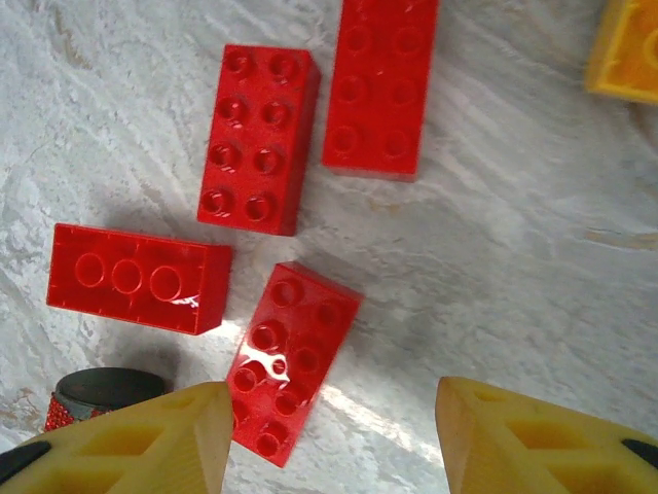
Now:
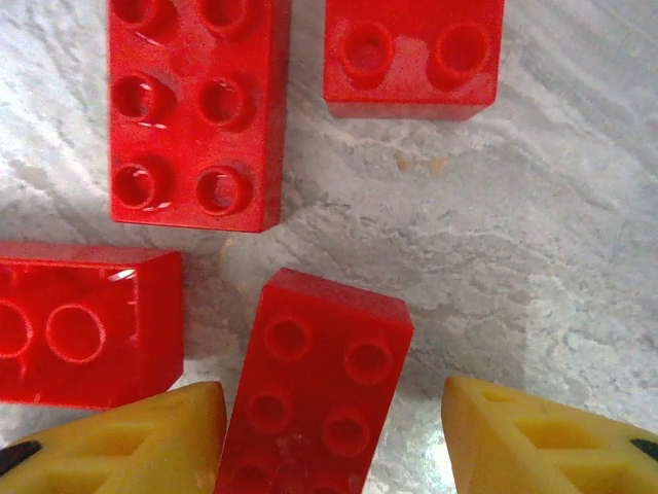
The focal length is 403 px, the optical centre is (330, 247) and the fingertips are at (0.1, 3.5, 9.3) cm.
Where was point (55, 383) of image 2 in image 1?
[148, 312]
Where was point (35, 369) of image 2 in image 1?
[138, 303]
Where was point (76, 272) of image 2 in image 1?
[173, 247]
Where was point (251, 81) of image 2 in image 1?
[283, 151]
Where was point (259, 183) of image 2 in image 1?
[281, 206]
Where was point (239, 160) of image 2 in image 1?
[271, 192]
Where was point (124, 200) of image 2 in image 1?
[206, 208]
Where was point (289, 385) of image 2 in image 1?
[281, 328]
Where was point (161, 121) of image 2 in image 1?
[233, 168]
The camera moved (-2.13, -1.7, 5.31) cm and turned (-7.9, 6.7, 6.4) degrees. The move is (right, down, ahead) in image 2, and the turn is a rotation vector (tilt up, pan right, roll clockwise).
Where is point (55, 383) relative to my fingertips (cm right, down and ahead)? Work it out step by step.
Same point in image 1: (148, 312)
Lens distortion: small
Corrected for the turn = (148, 312) rotated by (7.9, -6.7, -6.4) degrees = (97, 282)
Shift in y = 282 - 383 = -101 px
Pixels from centre = 282 - 247 = 35 px
Depth = (focal length * move down - pixels from centre * move ahead) / shift = (403 * (-1.7) - 35 * 5.31) / (-101) = (-685.1 - 185.85) / (-101) = -870.95 / (-101) = 8.6 cm
Right of the camera = (x - centre x) * depth / focal length = (55 - 330) * 8.6 / 403 = -5.9 cm
Down from the camera = (y - centre y) * depth / focal length = (383 - 247) * 8.6 / 403 = 2.9 cm
Offset = (right, down, depth) - fingertips = (-5.9, 2.9, 8.6) - (0.1, 3.5, 9.3) = (-6.0, -0.6, -0.7) cm
Would the fingertips close on that exact spot? no
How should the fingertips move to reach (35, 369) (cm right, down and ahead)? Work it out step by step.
Same point in image 1: (138, 303)
Lens distortion: small
Corrected for the turn = (138, 303) rotated by (7.9, -6.7, -6.4) degrees = (85, 274)
Shift in y = 274 - 369 = -95 px
Pixels from centre = 274 - 247 = 27 px
Depth = (focal length * move down - pixels from centre * move ahead) / shift = (403 * (-1.7) - 27 * 5.31) / (-95) = (-685.1 - 143.37) / (-95) = -828.47 / (-95) = 8.7 cm
Right of the camera = (x - centre x) * depth / focal length = (35 - 330) * 8.7 / 403 = -6.4 cm
Down from the camera = (y - centre y) * depth / focal length = (369 - 247) * 8.7 / 403 = 2.6 cm
Offset = (right, down, depth) - fingertips = (-6.4, 2.6, 8.7) - (0.1, 3.5, 9.3) = (-6.5, -0.9, -0.6) cm
Would the fingertips close on that exact spot? no
